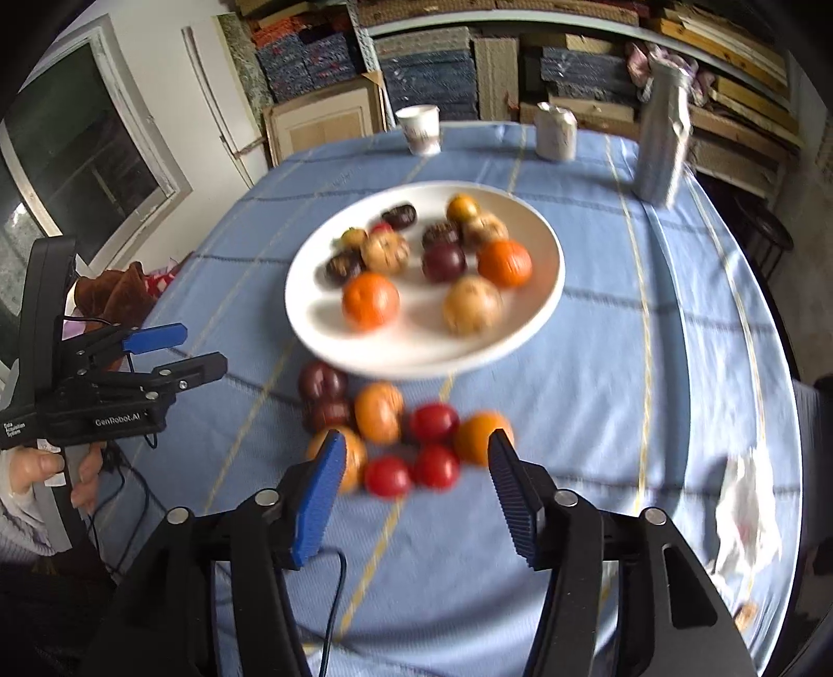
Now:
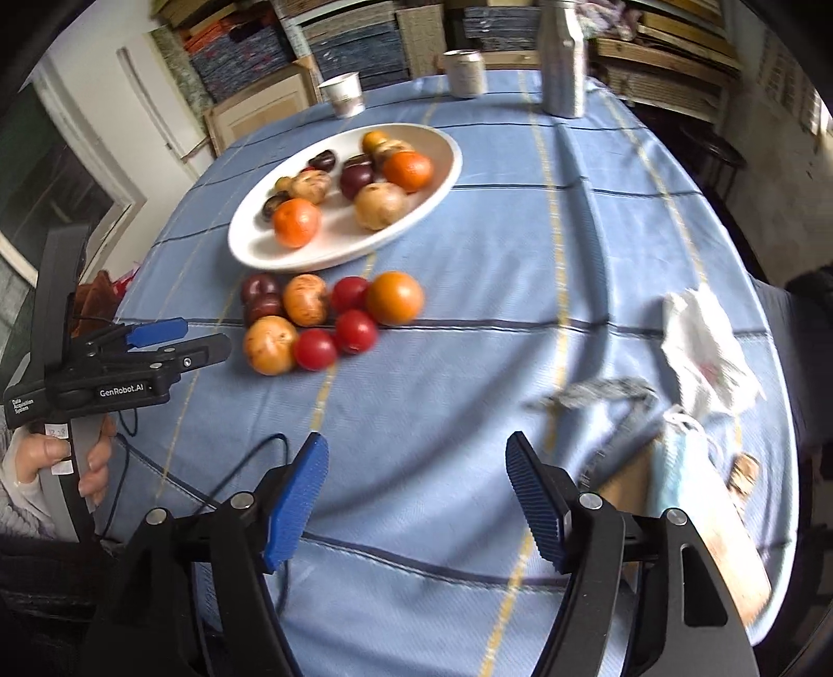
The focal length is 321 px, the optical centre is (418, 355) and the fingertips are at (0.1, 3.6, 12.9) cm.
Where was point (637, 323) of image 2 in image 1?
[701, 483]
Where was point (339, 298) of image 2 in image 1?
[422, 427]
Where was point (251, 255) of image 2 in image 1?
[310, 324]
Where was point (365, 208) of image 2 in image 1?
[460, 312]
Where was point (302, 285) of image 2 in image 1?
[379, 399]
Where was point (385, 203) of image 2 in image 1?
[482, 310]
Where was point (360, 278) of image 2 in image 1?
[447, 406]
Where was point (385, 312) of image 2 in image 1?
[472, 454]
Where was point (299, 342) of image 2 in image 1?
[370, 466]
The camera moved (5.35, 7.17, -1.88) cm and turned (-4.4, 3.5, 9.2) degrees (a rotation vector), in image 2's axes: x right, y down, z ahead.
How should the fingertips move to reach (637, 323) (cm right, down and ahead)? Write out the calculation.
Same point in image 1: (701, 483)
Lens distortion: too large to triangulate
Depth by eye ≈ 19.0 cm
Right of the camera ≈ 15.6 cm
Down from the camera ≈ -2.3 cm
From the fingertips = (right, down, depth) - fingertips = (15.6, -2.3, 19.0) - (0.1, 3.6, 12.9) = (15.5, -5.9, 6.1) cm
If I closed now, would that point be between the fingertips? no
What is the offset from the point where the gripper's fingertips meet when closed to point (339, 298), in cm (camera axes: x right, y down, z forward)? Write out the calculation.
Same point in image 1: (422, 427)
Lens distortion: small
Without the rotation = (422, 427) rotated by (4.4, -3.5, -9.2) degrees = (412, 402)
Shift in y = 402 - 298 = 104 px
Pixels from centre = 402 - 355 = 47 px
Depth = (focal length × move down - pixels from centre × move ahead) / shift = (321 × 7.17 - 47 × (-1.88)) / 104 = (2301.57 - (-88.36)) / 104 = 2389.93 / 104 = 23.0 cm
Right of the camera ≈ -5.9 cm
Down from the camera ≈ -4.2 cm
From the fingertips = (right, down, depth) - fingertips = (-5.9, -4.2, 23.0) - (0.1, 3.6, 12.9) = (-6.0, -7.8, 10.1) cm
If I closed now, would that point be between the fingertips? no
